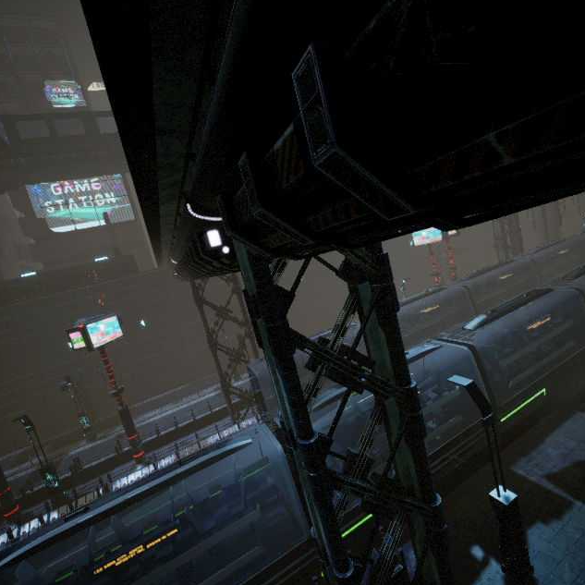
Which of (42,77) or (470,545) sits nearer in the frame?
(470,545)

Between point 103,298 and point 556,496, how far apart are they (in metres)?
32.2

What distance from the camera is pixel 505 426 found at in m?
12.1

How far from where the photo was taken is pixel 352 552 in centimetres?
927

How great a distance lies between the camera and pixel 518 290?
2596 cm

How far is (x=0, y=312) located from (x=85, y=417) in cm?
1136

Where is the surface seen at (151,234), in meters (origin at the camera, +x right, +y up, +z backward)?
(-5.06, 2.09, -10.57)

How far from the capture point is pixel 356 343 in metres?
6.10

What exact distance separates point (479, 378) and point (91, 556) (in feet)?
45.1

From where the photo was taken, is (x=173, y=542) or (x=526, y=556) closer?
(x=173, y=542)

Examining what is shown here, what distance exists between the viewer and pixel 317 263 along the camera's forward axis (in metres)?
36.3

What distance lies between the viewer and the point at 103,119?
7378 centimetres

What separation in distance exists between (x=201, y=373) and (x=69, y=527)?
24421mm

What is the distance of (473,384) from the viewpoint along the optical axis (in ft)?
26.0

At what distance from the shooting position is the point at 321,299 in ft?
119

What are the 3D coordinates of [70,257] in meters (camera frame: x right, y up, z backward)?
(-27.12, 4.30, -36.10)

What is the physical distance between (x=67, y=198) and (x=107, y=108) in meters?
55.4

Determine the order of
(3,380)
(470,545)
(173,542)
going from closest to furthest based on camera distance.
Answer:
1. (173,542)
2. (470,545)
3. (3,380)

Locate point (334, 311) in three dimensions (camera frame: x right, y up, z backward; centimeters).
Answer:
(525, -245, -3739)

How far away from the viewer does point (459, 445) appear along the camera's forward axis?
11013 mm

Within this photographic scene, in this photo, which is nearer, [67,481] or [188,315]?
[67,481]

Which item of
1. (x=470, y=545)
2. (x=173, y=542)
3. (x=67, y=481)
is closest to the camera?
(x=173, y=542)

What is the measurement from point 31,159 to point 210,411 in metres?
26.5
